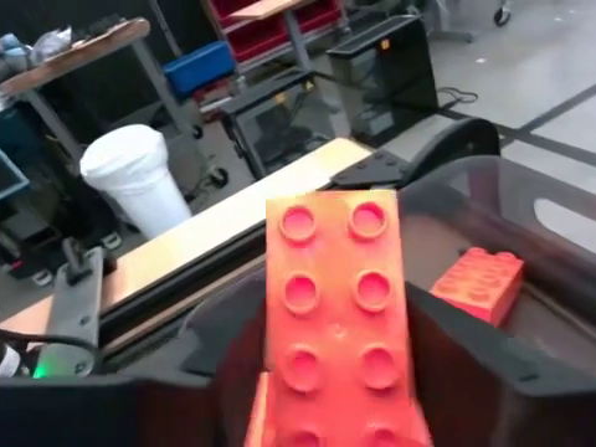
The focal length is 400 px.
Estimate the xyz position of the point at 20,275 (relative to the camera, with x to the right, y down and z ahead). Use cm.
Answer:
(-154.8, 28.8, 220.9)

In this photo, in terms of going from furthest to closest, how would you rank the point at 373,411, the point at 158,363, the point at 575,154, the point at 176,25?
the point at 176,25 > the point at 575,154 > the point at 373,411 > the point at 158,363

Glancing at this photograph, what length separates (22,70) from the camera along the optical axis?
1906 mm

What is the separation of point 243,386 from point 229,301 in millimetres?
19

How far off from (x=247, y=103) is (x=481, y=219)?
5.658 ft

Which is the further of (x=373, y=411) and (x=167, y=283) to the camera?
(x=167, y=283)

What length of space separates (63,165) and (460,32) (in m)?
2.828

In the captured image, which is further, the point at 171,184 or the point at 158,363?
the point at 171,184

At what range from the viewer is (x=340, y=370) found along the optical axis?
0.085 m

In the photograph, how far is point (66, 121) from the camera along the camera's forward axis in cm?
233.8

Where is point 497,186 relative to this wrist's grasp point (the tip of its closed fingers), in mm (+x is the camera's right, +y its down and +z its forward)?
(99, -39, 111)

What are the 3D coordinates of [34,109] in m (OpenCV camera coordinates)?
(-1.339, -0.576, 2.013)

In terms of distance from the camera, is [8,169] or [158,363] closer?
[158,363]

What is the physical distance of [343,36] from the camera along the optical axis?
11.056ft

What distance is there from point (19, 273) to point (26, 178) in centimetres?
55.8

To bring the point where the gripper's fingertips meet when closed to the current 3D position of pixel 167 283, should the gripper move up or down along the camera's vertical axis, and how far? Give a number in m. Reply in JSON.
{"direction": "down", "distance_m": 0.032}

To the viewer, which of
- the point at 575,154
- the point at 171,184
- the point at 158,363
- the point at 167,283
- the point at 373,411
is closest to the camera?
the point at 158,363

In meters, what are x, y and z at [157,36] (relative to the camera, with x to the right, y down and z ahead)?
(-1.261, -1.672, 3.565)

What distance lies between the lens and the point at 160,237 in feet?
1.479

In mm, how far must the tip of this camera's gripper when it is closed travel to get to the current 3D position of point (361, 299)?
22

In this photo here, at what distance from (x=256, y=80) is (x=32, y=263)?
7.088 ft

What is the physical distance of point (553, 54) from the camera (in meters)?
2.281

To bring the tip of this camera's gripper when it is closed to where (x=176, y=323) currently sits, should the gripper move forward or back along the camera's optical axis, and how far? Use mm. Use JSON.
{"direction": "forward", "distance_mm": 198}

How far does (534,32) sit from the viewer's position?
2.604 metres

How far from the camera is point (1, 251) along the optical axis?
2138 millimetres

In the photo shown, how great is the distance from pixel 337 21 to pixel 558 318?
371.3cm

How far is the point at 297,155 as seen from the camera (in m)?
2.034
